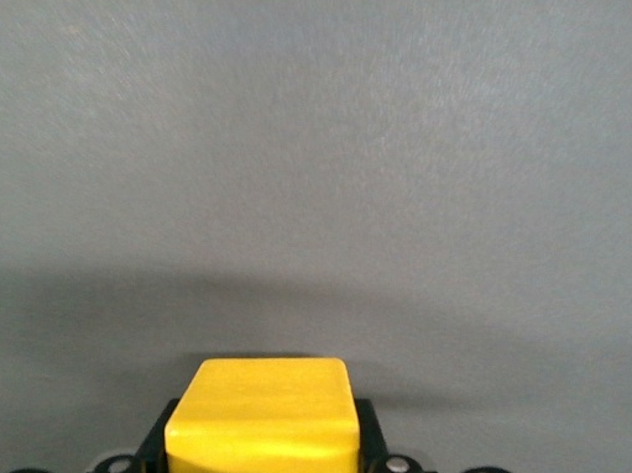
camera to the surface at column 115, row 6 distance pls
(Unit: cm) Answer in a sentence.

The surface at column 115, row 6 appears at a camera distance of 17.7 cm.

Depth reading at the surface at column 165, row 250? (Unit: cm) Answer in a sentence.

Seen from the camera, the surface at column 165, row 250 lies at a depth of 18.5 cm.

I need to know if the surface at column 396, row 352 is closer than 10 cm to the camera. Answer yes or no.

No

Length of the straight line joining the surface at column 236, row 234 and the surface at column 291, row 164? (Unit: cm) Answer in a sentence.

The real-world distance between the surface at column 236, row 234 and the surface at column 291, row 164 is approximately 3.4 cm.

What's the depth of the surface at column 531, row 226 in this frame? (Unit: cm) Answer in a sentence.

The distance between the lens and the surface at column 531, row 226 is 19.3 cm.

